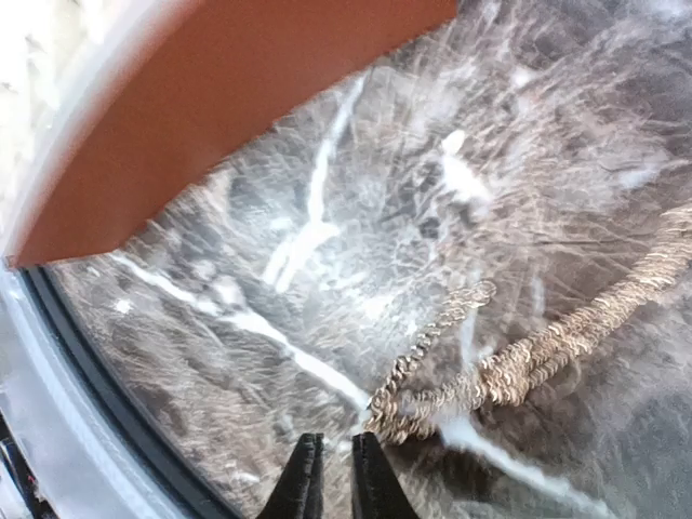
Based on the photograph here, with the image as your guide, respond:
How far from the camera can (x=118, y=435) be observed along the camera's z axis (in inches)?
7.32

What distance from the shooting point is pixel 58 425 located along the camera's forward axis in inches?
9.84

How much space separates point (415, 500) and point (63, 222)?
0.500ft

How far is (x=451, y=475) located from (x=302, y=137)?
0.369 feet

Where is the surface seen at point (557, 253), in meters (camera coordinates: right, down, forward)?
(0.054, -0.002, 0.079)

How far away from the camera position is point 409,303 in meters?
0.10

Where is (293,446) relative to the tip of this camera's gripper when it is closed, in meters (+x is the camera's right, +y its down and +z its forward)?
(-0.016, 0.016, 0.030)

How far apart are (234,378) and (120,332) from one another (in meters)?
0.08

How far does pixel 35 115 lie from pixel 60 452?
14.48 inches

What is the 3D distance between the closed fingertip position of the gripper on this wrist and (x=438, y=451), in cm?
3.1

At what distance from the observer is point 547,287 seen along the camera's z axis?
3.18 inches

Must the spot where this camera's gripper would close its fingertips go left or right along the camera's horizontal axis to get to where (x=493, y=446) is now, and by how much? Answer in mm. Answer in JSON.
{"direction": "right", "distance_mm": 45}

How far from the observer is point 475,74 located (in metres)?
0.08

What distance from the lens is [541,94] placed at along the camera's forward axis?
0.07 metres

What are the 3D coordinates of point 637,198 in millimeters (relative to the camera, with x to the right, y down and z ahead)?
(72, -15, 68)

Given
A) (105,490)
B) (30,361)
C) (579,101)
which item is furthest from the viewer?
(30,361)

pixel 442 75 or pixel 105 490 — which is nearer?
pixel 442 75

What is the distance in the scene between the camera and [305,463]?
0.250ft

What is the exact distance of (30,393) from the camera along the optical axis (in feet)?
0.90

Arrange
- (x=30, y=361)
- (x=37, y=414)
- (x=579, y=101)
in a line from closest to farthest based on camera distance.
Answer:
1. (x=579, y=101)
2. (x=30, y=361)
3. (x=37, y=414)

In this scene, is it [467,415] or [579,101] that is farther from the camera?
[467,415]

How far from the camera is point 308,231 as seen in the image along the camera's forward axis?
4.27 inches

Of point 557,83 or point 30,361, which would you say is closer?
point 557,83

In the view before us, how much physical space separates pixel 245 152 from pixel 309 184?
0.088 ft

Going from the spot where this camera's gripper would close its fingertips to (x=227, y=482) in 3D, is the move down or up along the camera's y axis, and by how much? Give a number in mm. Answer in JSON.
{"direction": "down", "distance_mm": 51}

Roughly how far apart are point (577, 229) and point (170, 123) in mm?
105

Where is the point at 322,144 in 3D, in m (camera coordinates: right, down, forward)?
(-0.004, -0.033, 0.103)
